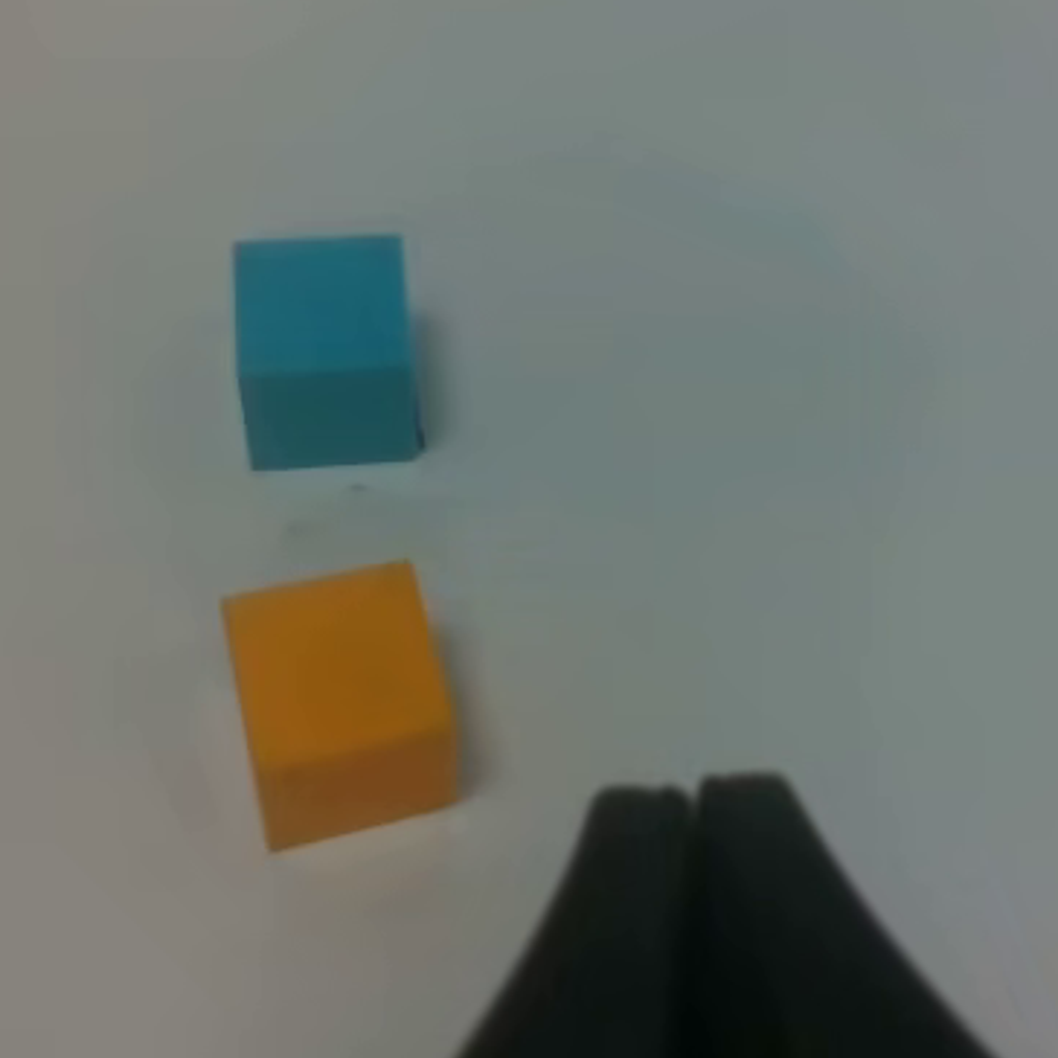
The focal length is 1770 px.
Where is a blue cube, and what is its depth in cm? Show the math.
Location: (318, 306)
Endpoints: (317, 240), (333, 463)
Span in pixels = sqrt((333 - 317)**2 + (463 - 240)**2) = 224 px
Physical span ~ 5.5 cm
Depth = focal length * physical span / span in pixels = 1770 * 5.5 / 224 = 43.5 cm
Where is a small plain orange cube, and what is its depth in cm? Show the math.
Location: (353, 731)
Endpoints: (319, 578), (369, 823)
Span in pixels = sqrt((369 - 319)**2 + (823 - 578)**2) = 250 px
Physical span ~ 5.3 cm
Depth = focal length * physical span / span in pixels = 1770 * 5.3 / 250 = 37.5 cm
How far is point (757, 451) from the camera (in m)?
0.456
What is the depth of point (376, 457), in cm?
44.1
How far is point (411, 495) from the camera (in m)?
0.438
